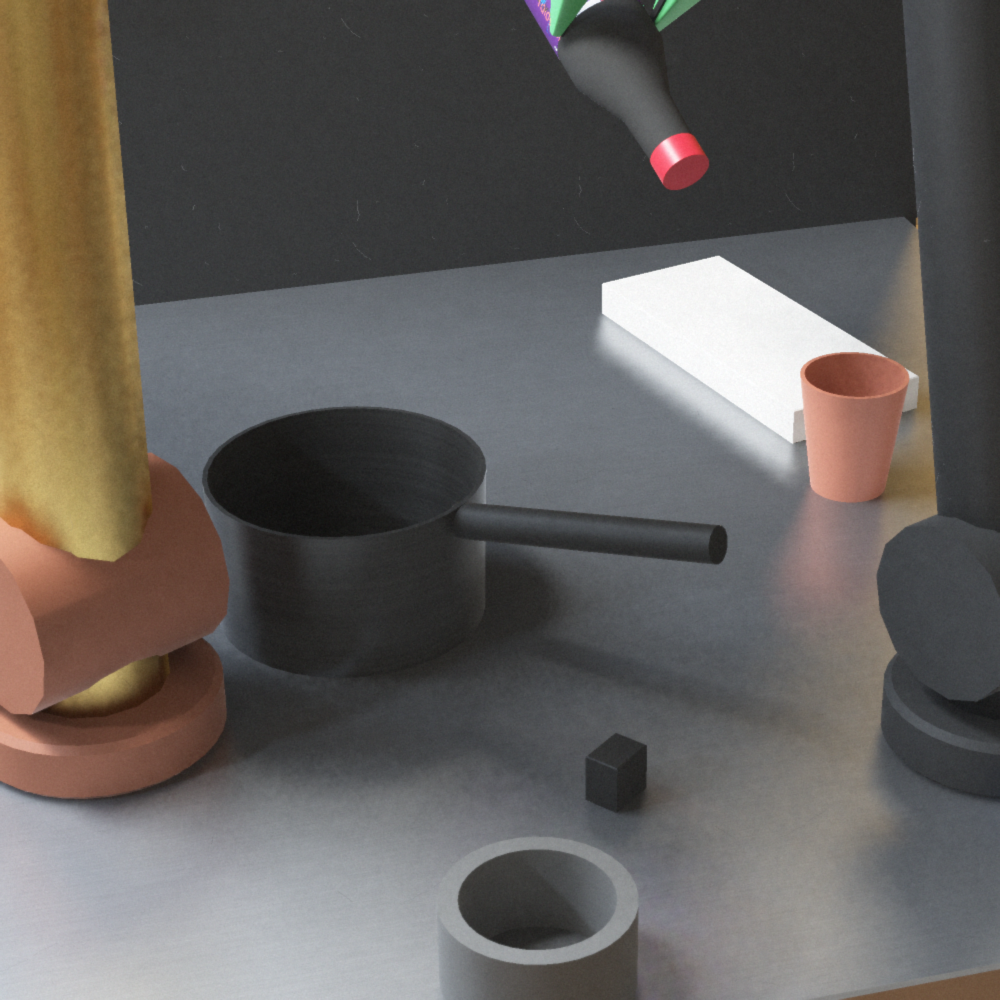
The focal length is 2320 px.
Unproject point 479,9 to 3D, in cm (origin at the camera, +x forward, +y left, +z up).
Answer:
(179.6, 1.6, 38.0)

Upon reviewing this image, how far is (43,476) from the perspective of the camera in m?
1.193

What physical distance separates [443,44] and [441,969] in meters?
0.905

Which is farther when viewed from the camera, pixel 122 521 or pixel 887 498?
pixel 887 498

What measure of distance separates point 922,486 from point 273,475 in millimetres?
436

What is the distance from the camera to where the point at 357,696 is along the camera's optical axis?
134.3 cm

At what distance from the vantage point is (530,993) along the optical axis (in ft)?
3.504

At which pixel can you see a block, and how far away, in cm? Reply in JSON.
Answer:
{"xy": [616, 772], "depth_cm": 122.6}

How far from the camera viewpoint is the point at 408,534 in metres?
1.323

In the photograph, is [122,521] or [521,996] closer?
[521,996]

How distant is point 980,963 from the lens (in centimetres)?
112.7

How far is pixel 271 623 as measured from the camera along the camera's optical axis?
1.354 metres

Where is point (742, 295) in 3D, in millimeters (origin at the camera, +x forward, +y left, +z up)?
(1772, -186, 156)

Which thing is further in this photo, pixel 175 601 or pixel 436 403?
pixel 436 403

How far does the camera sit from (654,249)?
192.2cm

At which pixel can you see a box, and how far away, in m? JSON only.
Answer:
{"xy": [733, 336], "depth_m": 1.707}

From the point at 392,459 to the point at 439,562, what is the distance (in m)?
0.142

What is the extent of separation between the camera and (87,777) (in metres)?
1.248

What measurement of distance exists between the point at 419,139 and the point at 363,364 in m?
0.212
